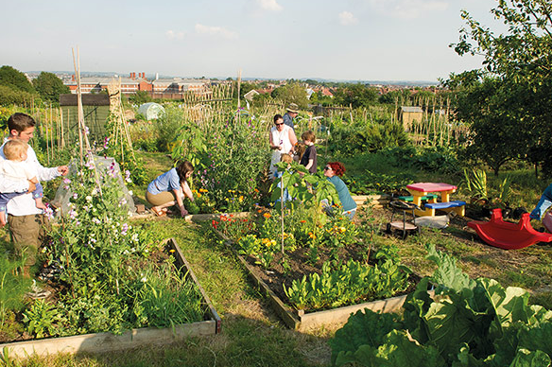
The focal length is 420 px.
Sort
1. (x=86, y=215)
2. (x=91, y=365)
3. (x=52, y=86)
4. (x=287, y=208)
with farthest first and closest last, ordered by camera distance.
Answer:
1. (x=52, y=86)
2. (x=287, y=208)
3. (x=86, y=215)
4. (x=91, y=365)

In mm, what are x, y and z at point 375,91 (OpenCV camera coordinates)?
(15448, -14331, 64849)

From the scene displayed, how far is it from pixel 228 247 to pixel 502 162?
5.91 metres

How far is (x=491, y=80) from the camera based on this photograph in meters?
7.52

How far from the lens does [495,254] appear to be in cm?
551

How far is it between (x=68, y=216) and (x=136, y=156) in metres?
6.41

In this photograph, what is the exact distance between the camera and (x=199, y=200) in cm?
670

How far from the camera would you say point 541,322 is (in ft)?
4.97

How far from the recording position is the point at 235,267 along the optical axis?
15.2 ft

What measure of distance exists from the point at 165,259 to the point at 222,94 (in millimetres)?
5912

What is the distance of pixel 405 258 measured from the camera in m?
5.19

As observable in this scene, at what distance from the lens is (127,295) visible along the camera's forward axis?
3645 mm

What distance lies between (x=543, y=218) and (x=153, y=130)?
1324 centimetres

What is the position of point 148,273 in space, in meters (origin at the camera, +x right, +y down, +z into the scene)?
(-1.13, 0.80, 3.69)

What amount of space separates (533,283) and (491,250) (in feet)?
3.40

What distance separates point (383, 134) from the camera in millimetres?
13390

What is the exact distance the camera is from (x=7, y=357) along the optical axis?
2.91 metres

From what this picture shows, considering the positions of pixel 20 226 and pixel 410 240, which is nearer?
pixel 20 226

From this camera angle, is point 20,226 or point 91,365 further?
point 20,226

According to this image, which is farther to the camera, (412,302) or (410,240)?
(410,240)

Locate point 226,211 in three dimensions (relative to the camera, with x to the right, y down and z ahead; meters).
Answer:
(-0.77, 0.43, 6.46)

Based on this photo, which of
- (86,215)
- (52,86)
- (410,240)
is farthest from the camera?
(52,86)

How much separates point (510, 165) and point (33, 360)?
10.5m
